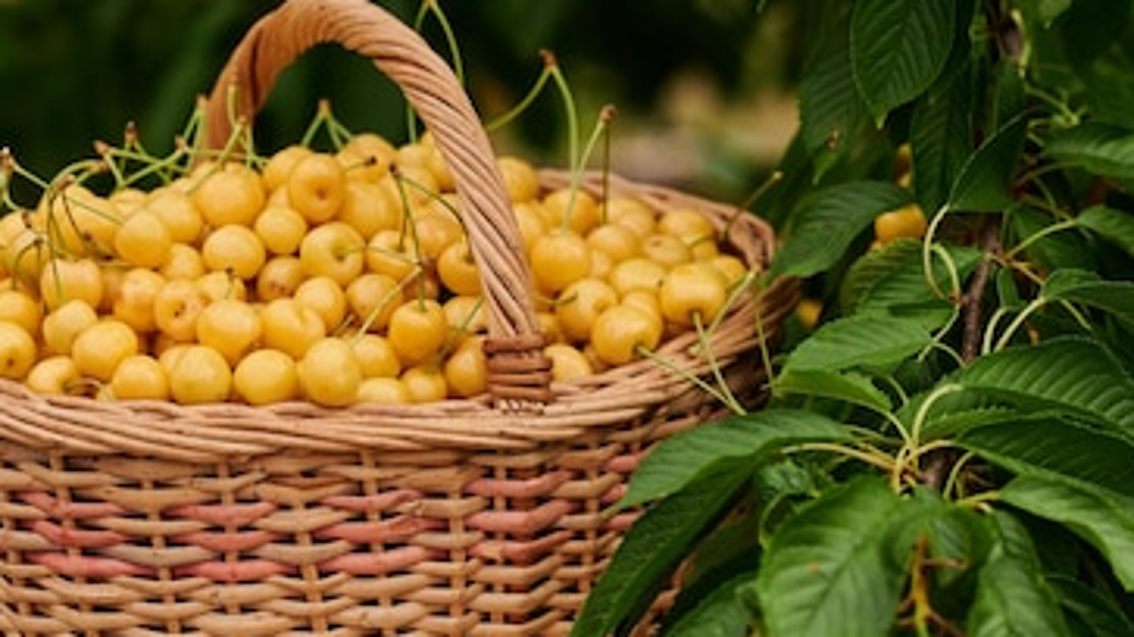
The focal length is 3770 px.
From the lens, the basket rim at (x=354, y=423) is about 115.2 cm away.
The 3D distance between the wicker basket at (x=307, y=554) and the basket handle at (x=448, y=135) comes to 13.8 cm.
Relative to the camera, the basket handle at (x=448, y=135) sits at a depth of 118.3 cm.
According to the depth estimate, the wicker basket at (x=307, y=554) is 117.0 cm from the camera.
